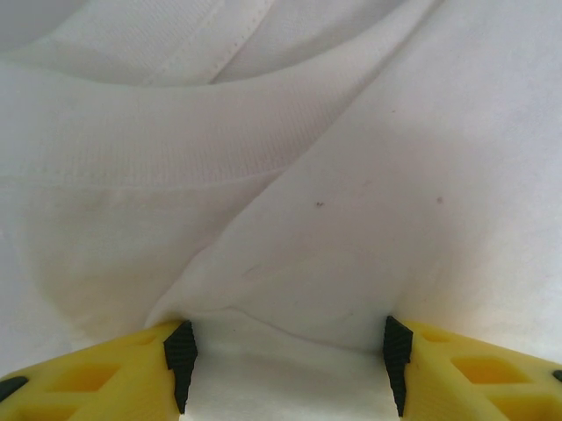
**Question:** Could you work out the distance between the point at (254, 248) and the point at (511, 368) in cm? Reply in plain English.
**Answer:** The actual distance between the point at (254, 248) and the point at (511, 368) is close to 5.9cm.

**Question:** Could you work out the distance between the point at (304, 248) and the point at (193, 254) in cm? Reply in plain English.
**Answer:** The actual distance between the point at (304, 248) and the point at (193, 254) is close to 2.9cm.

**Question:** Could you work out the distance between the point at (257, 217) and the point at (344, 217) in cm? Reply in plain English.
**Answer:** The actual distance between the point at (257, 217) and the point at (344, 217) is close to 2.2cm.

